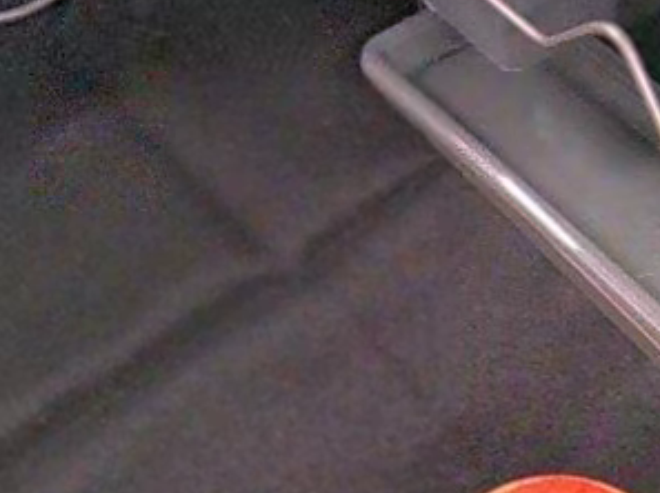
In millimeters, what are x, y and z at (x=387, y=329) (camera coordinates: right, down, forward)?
(18, 25, 264)

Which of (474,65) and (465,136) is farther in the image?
(474,65)

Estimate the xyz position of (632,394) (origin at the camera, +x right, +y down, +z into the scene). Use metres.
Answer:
(0.085, 0.042, 0.236)

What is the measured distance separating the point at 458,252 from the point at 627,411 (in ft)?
0.242

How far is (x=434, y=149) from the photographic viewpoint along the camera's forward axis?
0.299 meters

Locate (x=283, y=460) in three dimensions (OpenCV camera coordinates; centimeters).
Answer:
(-1.3, 6.1, 24.7)

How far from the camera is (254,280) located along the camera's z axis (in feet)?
0.932

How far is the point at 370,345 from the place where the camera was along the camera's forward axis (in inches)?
10.33

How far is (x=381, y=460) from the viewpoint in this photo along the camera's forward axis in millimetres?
241

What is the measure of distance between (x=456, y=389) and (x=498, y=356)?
0.016m

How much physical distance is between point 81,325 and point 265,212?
68 millimetres

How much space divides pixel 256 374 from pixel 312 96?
0.362 ft

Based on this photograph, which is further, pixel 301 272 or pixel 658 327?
pixel 301 272

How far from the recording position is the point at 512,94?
11.73 inches

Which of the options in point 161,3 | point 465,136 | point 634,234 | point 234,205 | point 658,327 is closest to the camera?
point 658,327

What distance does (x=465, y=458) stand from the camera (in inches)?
9.30

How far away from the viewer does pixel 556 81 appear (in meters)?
0.296

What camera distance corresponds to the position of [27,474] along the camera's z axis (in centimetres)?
25.9

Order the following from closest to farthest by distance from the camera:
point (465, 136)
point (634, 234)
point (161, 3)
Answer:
point (634, 234) < point (465, 136) < point (161, 3)

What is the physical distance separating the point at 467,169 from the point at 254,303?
0.080m

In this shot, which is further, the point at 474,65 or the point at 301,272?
the point at 474,65

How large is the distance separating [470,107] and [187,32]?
121 mm

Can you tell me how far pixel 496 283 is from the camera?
0.266m
